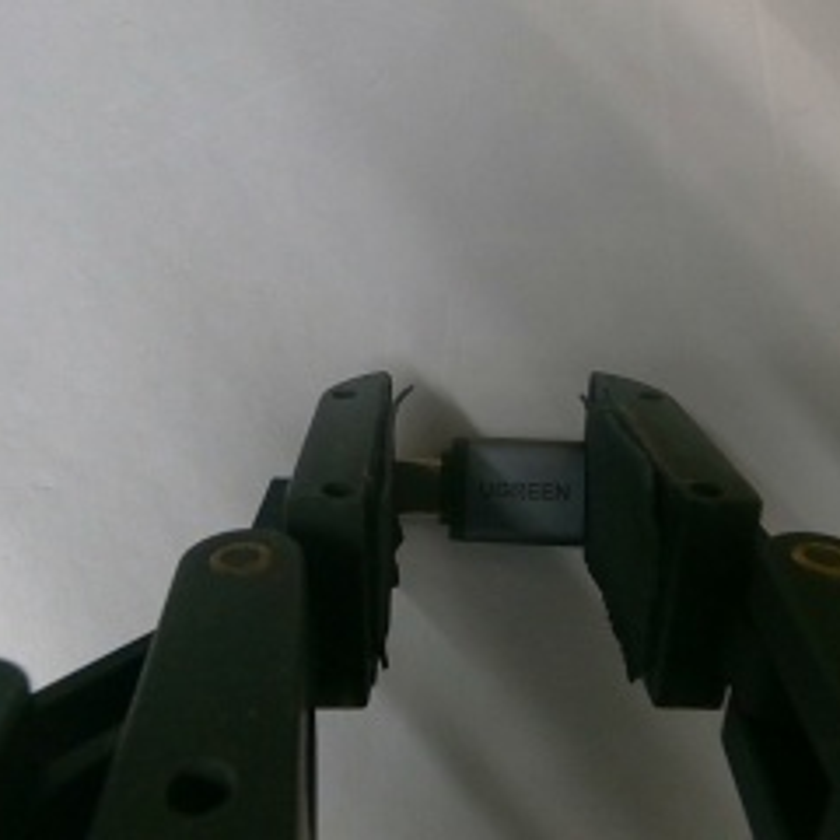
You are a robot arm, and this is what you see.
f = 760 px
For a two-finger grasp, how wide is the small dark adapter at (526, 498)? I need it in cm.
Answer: 1.2 centimetres
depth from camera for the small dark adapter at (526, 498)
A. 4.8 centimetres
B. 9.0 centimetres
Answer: B
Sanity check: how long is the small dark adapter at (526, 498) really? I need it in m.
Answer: 0.017 metres
